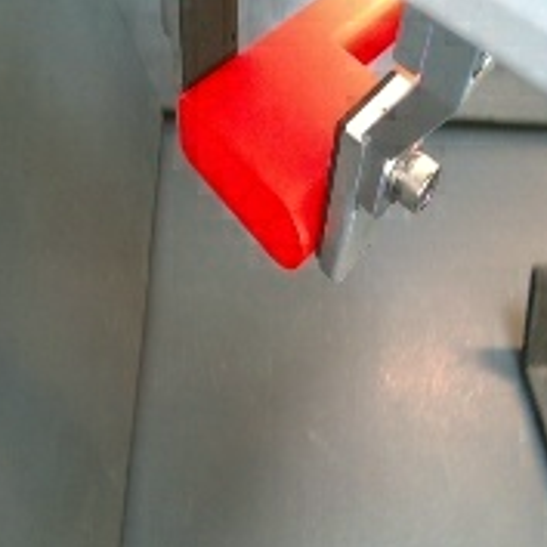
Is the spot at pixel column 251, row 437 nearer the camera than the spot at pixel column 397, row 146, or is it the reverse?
the spot at pixel column 397, row 146
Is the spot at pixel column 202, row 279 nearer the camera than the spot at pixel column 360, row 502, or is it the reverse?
the spot at pixel column 360, row 502
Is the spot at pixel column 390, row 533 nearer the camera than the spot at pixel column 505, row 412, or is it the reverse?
the spot at pixel column 390, row 533
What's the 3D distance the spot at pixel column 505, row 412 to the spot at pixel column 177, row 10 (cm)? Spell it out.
twenty-two centimetres
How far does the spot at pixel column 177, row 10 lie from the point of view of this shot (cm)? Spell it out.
thirteen centimetres
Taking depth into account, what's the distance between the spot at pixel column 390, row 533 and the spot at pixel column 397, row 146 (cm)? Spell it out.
sixteen centimetres
